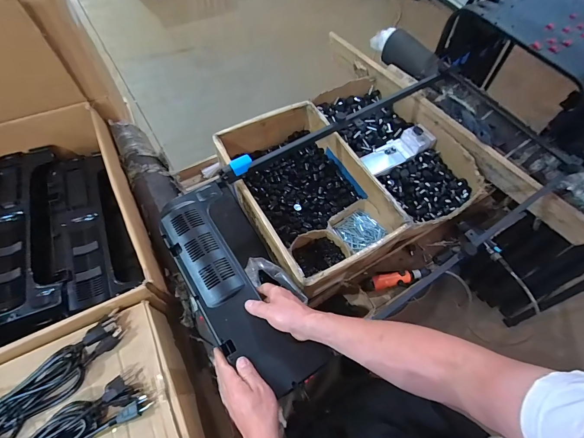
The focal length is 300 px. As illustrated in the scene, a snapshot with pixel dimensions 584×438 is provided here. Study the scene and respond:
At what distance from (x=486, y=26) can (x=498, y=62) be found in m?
0.751

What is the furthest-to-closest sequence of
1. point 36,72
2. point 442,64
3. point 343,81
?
point 343,81 → point 442,64 → point 36,72

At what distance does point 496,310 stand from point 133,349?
164.4 cm

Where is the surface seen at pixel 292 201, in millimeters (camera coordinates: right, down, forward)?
(1, -54, 963)

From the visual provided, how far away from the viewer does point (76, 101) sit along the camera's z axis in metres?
0.864

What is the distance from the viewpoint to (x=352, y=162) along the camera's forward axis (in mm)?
912

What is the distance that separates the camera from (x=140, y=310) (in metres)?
0.591

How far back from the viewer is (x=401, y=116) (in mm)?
1153

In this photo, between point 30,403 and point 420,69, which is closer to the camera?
point 30,403

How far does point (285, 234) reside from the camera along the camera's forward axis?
0.898 m

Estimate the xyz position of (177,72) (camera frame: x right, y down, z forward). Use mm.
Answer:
(-895, -1139, 2370)

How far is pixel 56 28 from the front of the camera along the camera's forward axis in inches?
26.51

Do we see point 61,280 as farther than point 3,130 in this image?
No

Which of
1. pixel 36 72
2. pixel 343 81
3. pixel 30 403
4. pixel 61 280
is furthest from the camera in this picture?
pixel 343 81

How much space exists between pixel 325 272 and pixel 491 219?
732 mm

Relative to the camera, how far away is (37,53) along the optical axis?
30.41 inches

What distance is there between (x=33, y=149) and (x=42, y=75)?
199 mm

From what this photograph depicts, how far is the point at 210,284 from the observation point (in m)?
0.621

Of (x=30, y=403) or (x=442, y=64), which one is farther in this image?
(x=442, y=64)

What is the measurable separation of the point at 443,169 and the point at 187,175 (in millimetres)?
899

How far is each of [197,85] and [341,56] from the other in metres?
1.532

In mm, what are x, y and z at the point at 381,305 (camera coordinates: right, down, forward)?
(270, 261, 915)

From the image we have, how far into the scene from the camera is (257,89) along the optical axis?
2.437 meters
